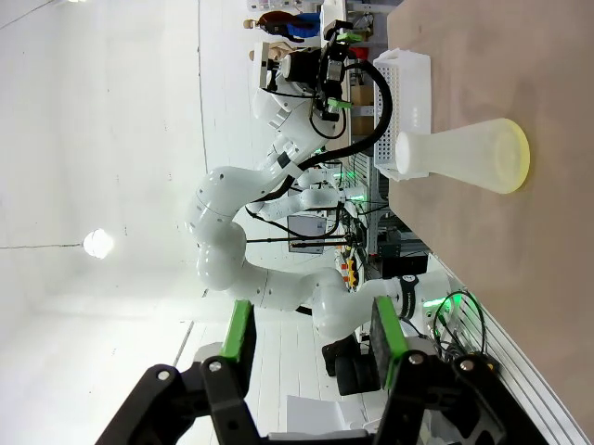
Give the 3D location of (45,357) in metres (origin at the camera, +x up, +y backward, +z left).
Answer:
(-1.452, -2.764, 2.841)

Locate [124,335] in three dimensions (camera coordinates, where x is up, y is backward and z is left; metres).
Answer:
(-1.223, -3.314, 1.983)

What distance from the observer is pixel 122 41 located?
351.2 cm

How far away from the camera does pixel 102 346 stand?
3099 mm

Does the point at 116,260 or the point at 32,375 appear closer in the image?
the point at 32,375

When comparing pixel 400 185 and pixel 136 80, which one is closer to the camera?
pixel 400 185

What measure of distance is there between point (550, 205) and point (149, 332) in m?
3.865

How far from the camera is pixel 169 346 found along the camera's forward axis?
323.1cm

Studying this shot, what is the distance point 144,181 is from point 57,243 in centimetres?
174.0

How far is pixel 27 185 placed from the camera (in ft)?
11.519

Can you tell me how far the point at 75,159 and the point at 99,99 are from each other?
95.1 cm

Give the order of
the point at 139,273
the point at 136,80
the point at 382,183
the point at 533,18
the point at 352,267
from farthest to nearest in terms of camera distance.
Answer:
1. the point at 139,273
2. the point at 136,80
3. the point at 352,267
4. the point at 382,183
5. the point at 533,18

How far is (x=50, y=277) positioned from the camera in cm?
403.0

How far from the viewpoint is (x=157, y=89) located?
3.814 metres

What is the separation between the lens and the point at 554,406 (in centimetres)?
40.8

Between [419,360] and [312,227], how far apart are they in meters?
2.681

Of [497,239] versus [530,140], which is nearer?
[530,140]

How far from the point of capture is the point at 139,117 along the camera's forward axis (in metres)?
3.935

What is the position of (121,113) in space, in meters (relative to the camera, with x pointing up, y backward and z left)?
(1.523, -3.884, 2.396)

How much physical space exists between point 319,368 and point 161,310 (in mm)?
2052

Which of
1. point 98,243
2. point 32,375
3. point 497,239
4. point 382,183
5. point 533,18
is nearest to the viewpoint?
point 533,18

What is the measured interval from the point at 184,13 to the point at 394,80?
3.933 meters

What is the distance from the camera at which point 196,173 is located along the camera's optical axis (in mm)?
4249
